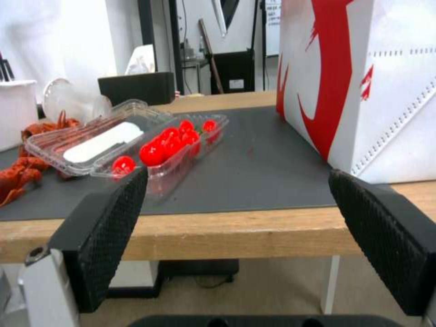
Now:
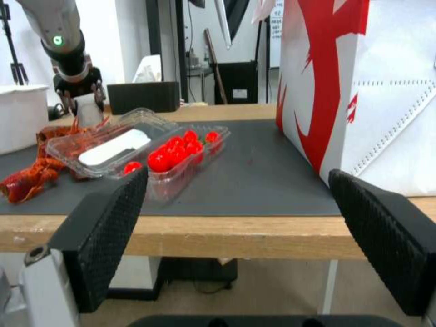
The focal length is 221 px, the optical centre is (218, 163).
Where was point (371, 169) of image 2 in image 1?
[387, 151]
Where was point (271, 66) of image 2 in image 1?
[267, 54]
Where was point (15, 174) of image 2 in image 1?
out of view
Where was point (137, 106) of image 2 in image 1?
[129, 98]
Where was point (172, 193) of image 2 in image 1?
[167, 188]
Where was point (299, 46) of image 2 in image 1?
[302, 21]
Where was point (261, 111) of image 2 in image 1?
[260, 98]
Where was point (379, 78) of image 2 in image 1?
[398, 47]
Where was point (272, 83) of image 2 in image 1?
[270, 71]
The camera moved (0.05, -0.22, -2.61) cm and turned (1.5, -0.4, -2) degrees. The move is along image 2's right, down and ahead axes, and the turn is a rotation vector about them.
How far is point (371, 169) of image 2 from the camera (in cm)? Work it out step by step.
Match in image 1: (387, 151)
Lens distortion: small
With the camera's turn undone = (387, 151) rotated by (-1.5, 0.4, 2) degrees = (390, 163)
Disparity in x = 390 - 371 = 19 px
Pixels from centre = 390 - 218 = 172 px
Depth = (focal length * move right - pixels from centre * move ahead) / disparity = (221 * 0.05 - 172 * (-2.61)) / 19 = (11.05 - (-448.92)) / 19 = 459.97 / 19 = 24.2 cm
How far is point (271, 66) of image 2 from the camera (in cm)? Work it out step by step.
Match in image 1: (267, 54)
Lens distortion: small, but non-square pixels can throw off triangulation
Estimated depth ≈ 249.0 cm
